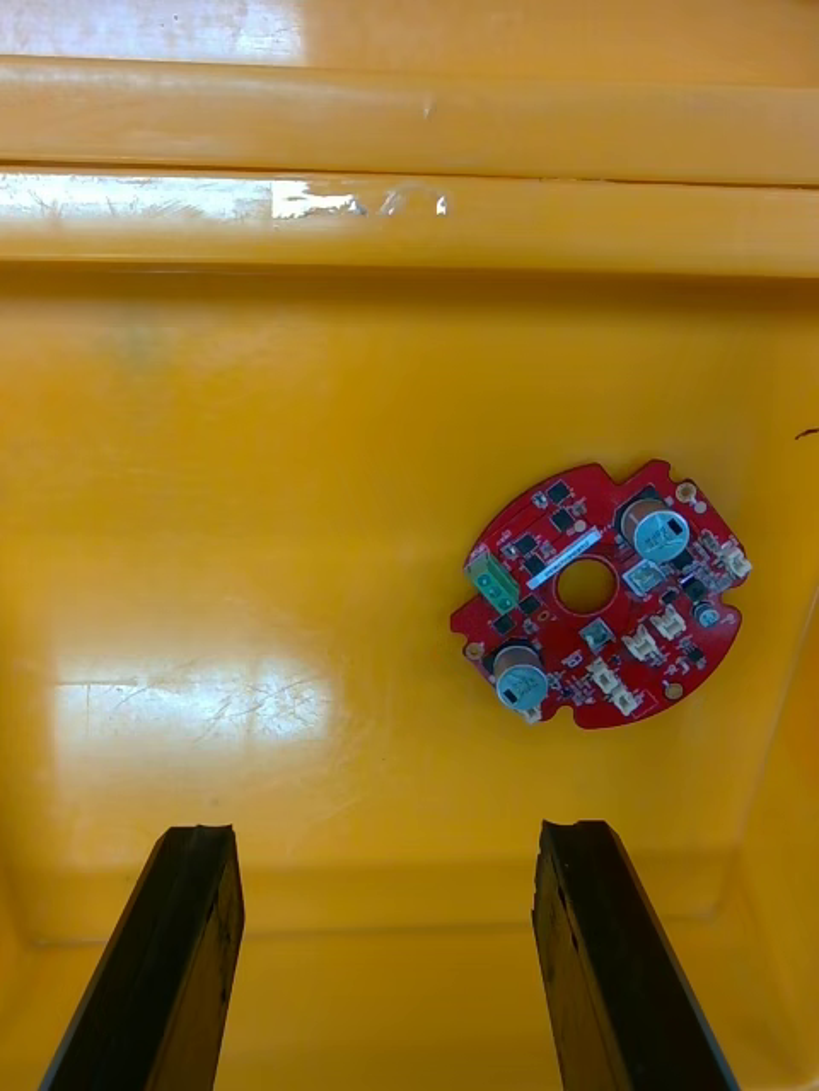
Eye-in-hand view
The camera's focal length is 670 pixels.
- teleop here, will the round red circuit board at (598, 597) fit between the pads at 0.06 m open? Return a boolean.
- false
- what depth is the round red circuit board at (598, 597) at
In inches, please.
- roughly 8.7 in
